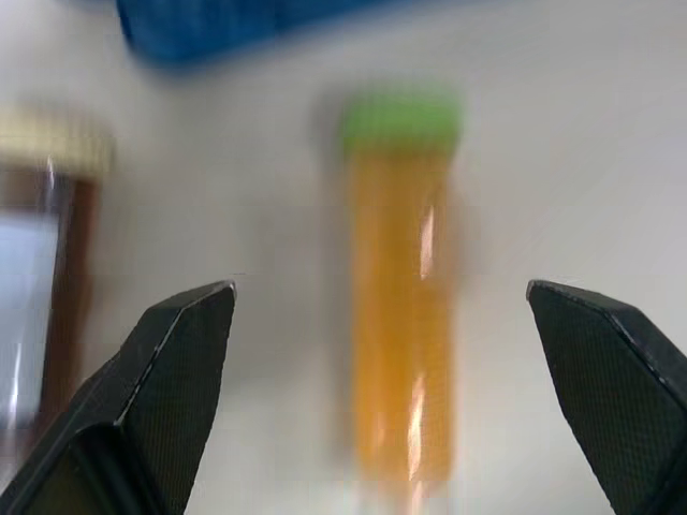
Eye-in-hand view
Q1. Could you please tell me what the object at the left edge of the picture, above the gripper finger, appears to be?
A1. A dark brown bottle or jar

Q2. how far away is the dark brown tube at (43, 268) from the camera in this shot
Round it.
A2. 0.12 m, roughly.

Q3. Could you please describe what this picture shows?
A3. The slightly blurry picture shows an orange tube-like container with a green cap on a pale surface between two black gripper fingers, with a dark brown container with a cream lid on the left and part of a blue object at the top.

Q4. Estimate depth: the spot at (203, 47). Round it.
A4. Looks like 0.15 m.

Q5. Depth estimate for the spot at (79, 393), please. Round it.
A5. 0.06 m or so.

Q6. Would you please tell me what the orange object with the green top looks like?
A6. It looks like a slender tube or bottle with a green cap.

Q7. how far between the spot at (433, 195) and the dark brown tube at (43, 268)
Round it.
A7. I get 0.12 m.

